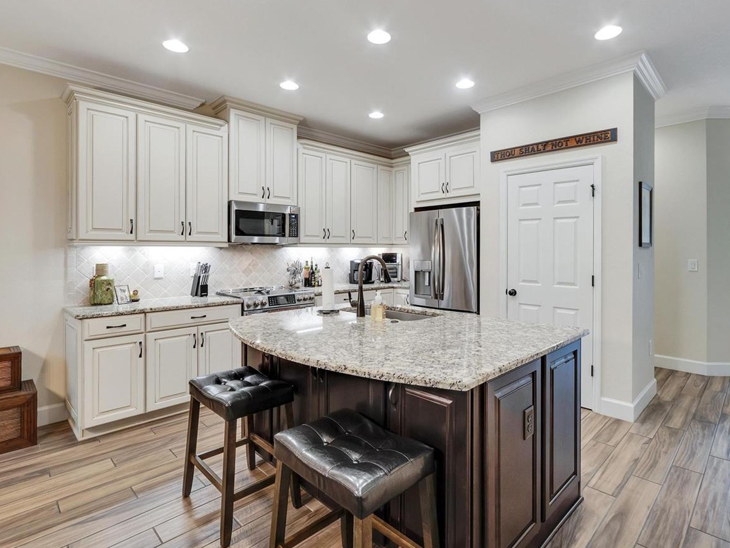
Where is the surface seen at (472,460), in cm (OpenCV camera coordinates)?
(39, 66, 144)

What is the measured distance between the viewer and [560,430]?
6.29 feet

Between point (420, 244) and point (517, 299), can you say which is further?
point (420, 244)

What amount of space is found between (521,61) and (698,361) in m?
3.70

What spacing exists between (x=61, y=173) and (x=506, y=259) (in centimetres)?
387

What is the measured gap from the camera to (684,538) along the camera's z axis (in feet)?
5.95

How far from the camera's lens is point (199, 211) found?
376cm

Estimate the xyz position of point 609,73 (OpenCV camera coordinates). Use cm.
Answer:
(194, -159, 289)

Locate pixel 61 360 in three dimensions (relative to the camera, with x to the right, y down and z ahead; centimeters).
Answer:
(-243, 68, 347)

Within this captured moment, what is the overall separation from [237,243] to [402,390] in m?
2.87

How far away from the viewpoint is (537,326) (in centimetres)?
208

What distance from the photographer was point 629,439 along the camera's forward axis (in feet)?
9.04

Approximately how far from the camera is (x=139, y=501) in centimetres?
233

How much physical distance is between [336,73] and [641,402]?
12.2ft

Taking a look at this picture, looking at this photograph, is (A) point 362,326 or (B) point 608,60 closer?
(A) point 362,326

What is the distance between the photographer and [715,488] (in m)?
2.16

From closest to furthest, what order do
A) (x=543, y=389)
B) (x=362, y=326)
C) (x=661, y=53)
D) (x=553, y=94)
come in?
1. (x=543, y=389)
2. (x=362, y=326)
3. (x=661, y=53)
4. (x=553, y=94)

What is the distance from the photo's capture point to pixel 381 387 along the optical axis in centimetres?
171

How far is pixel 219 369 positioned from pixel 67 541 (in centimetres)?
166

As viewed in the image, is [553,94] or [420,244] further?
[420,244]

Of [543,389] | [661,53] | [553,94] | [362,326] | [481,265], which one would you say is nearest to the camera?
[543,389]

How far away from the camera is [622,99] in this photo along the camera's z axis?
287 centimetres

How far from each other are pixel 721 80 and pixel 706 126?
0.98 meters
